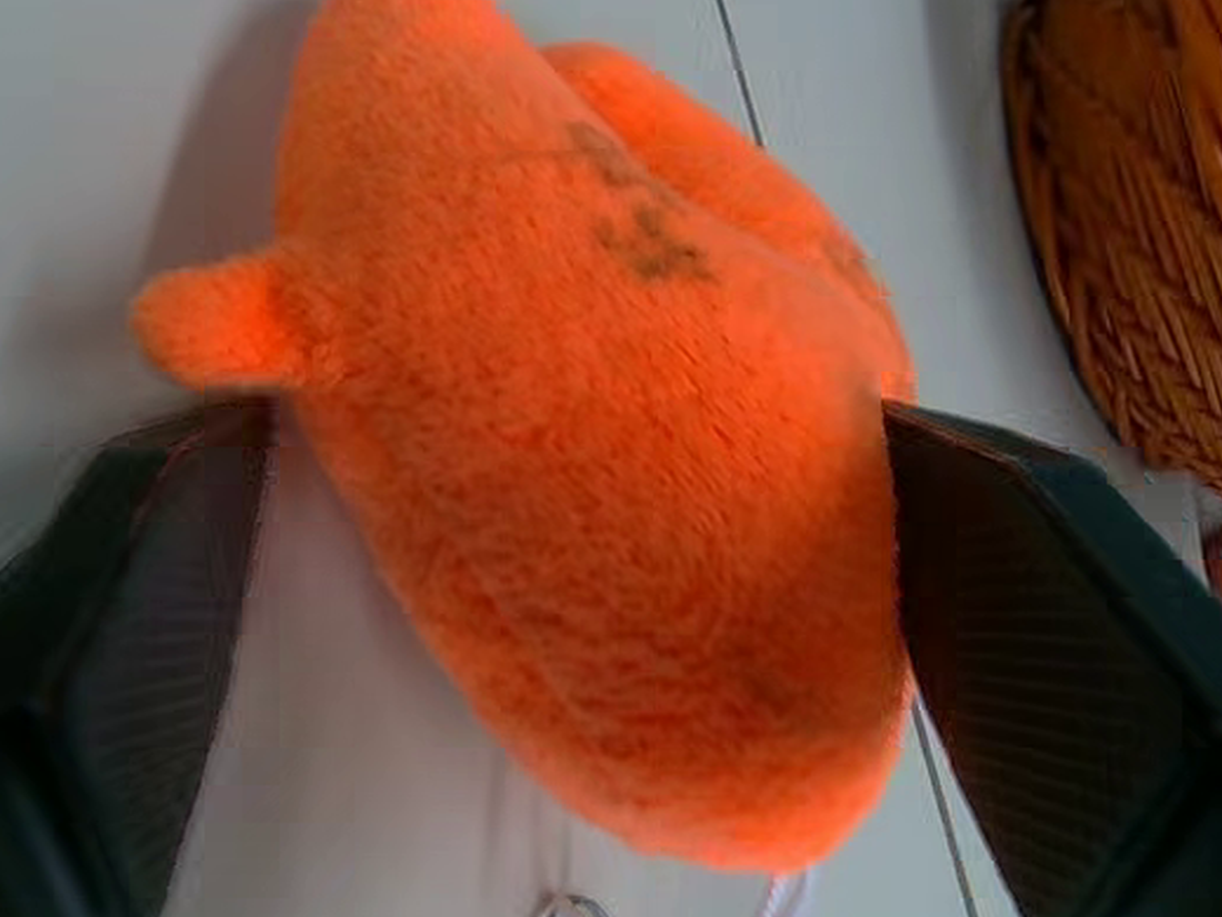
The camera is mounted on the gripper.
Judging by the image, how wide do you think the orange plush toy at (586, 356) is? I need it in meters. My estimate is 0.088 meters.
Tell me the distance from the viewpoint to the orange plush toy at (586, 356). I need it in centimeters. The depth is 8.3 centimeters.
